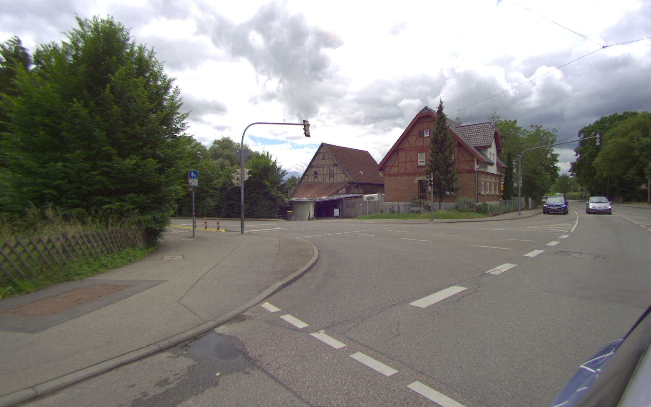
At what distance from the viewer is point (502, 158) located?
140ft

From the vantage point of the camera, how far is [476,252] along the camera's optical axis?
9.47 meters

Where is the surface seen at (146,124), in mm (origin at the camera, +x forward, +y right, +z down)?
(11166, -5800, -2378)

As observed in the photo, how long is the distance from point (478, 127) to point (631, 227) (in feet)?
67.6

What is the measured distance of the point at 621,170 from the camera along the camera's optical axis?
200ft

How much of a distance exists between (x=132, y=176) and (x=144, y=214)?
126 centimetres

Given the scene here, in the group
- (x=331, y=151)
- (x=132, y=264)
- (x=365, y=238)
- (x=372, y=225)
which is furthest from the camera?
(x=331, y=151)

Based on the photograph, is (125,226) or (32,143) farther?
(32,143)

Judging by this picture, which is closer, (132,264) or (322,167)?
(132,264)

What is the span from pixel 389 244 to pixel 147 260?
7525mm

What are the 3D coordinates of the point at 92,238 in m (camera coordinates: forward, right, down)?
(7.18, -4.88, 0.79)

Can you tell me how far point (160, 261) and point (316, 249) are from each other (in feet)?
13.5

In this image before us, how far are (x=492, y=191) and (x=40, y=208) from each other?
36.5m

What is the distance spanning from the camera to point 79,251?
22.0 feet

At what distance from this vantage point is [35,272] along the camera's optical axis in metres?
5.77

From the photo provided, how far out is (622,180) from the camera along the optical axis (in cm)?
6860

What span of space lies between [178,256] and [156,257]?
55cm

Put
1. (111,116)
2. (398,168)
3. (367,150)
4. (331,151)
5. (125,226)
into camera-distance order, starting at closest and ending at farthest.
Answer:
(125,226), (111,116), (398,168), (331,151), (367,150)

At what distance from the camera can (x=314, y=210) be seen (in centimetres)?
4529

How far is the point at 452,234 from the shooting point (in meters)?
14.9

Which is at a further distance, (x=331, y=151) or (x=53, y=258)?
(x=331, y=151)

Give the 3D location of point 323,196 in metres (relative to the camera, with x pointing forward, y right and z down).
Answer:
(45.98, 0.27, -0.41)

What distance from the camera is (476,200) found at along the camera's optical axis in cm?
2785
